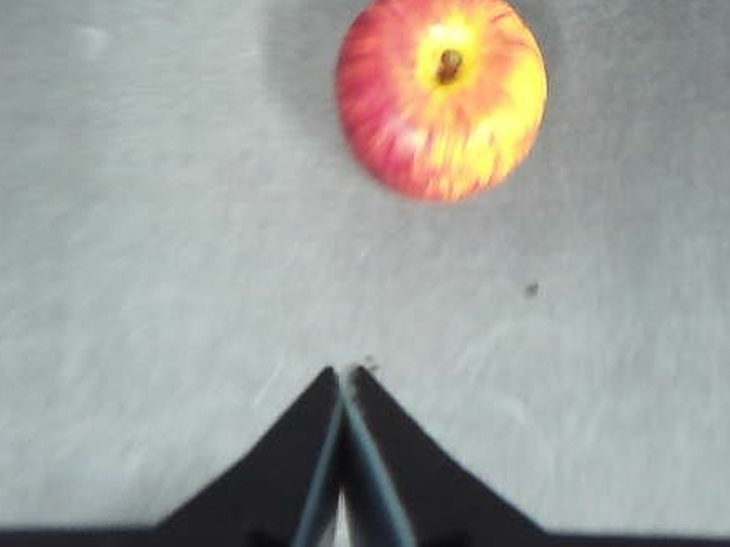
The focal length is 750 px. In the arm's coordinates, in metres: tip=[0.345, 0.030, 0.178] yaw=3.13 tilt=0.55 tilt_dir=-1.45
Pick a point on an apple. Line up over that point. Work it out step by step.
Apple: pixel (443, 92)
Spot straight below the gripper: (376, 376)
Error right in the image ≈ 0.024 m
Error up in the image ≈ 0.092 m
Image right, in the arm's axes = (cos(yaw), sin(yaw)) = (cos(3.13), sin(3.13)) = (-1.000, 0.012)
Image up, in the arm's axes = (-sin(yaw), cos(yaw)) = (-0.012, -1.000)
Move = error right × image right + error up × image up = 0.024 × (-1.000, 0.012) + 0.092 × (-0.012, -1.000) = (-0.025, -0.092) m
Goal = tip + move = (0.345, 0.030) + (-0.025, -0.092) = (0.320, -0.062) m
Length of the move = √((-0.025)² + (-0.092)²) = 0.095 m
Lined up before the move (within 0.02 m)? 0.095 ≥ 0.02, so no
